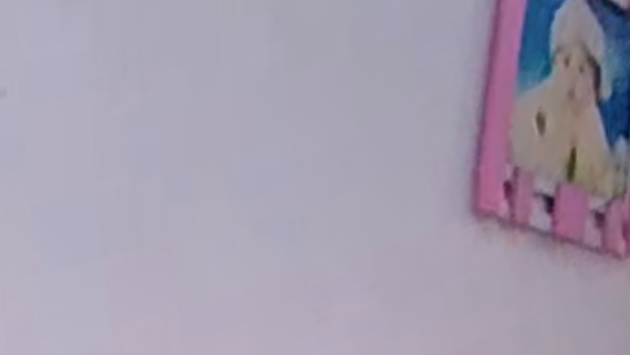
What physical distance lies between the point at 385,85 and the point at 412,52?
4.3 cm

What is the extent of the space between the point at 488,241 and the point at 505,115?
0.136 m

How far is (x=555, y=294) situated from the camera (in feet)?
4.914

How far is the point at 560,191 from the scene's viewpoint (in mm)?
1455

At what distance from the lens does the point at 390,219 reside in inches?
51.28

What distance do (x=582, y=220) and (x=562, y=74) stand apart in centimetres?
17.3

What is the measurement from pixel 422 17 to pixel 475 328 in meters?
0.358

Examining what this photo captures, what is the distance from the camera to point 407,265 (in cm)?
133.1

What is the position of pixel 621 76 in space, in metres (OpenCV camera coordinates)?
(0.364, -0.121, 1.519)

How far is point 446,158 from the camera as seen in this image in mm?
1322

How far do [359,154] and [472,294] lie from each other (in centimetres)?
21.6

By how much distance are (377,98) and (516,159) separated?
0.651 ft

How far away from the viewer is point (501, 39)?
4.402 feet

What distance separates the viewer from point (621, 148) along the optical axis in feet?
5.020

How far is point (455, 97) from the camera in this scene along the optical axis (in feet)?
4.298

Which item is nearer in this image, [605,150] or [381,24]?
[381,24]

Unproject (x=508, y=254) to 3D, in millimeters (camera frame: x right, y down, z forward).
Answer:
(212, 84, 1401)

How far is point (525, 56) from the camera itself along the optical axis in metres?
1.382

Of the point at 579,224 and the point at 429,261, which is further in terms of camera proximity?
the point at 579,224

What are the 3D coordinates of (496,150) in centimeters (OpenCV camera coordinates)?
(19.1, -2.9, 135.9)

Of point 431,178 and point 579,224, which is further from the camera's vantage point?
point 579,224
